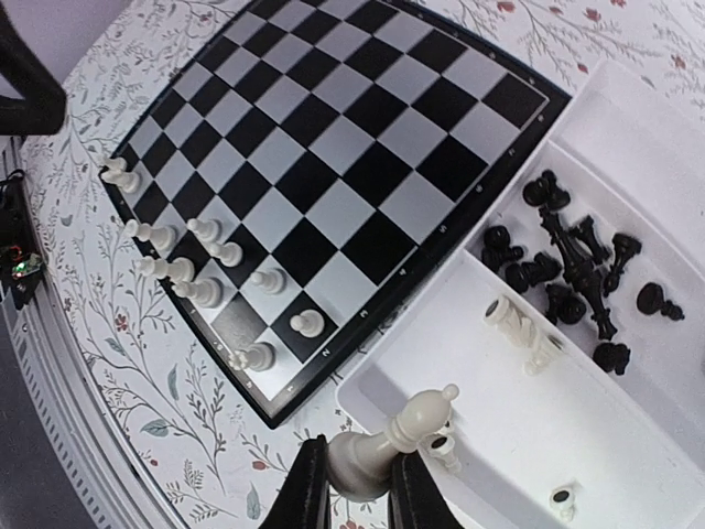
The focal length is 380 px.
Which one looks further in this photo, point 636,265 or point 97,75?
point 97,75

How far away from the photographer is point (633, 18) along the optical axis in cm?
20.4

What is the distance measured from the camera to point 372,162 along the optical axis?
0.221m

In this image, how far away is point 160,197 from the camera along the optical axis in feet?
0.860

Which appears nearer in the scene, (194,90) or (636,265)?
(636,265)

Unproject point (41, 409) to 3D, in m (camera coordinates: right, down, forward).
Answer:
(-0.348, 0.163, 0.295)

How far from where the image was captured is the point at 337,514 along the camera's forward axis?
208 mm

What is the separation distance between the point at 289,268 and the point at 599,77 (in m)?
0.241

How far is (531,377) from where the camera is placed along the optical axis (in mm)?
192

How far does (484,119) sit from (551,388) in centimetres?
16.4

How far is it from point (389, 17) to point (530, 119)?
130 millimetres

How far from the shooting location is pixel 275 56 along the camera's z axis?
25.7 centimetres

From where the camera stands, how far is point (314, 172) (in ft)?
0.755

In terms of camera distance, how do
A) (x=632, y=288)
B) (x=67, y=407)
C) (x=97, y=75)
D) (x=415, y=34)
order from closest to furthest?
(x=632, y=288) → (x=415, y=34) → (x=67, y=407) → (x=97, y=75)

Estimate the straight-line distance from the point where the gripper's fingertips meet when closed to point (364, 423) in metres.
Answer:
0.112

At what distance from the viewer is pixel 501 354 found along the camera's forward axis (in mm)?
199

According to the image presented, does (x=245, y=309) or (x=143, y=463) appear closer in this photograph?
(x=245, y=309)

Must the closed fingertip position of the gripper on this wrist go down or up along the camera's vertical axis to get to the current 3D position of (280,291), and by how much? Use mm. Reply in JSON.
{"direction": "up", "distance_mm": 35}

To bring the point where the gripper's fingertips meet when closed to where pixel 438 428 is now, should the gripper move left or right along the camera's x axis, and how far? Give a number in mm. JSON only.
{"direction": "right", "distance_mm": 17}

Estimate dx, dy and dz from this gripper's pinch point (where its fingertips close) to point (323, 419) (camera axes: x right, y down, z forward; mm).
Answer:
(-21, 46, 128)

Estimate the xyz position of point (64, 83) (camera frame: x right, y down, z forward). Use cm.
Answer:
(-41.4, -25.6, 38.4)

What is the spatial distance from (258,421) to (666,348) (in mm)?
268

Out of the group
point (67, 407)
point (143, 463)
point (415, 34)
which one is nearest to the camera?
point (415, 34)

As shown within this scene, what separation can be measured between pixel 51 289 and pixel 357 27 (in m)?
0.393

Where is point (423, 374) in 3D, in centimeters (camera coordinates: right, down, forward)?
(4.0, 6.4, 20.8)

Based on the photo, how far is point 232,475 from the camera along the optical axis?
0.755 ft

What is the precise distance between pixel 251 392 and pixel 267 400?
0.45 inches
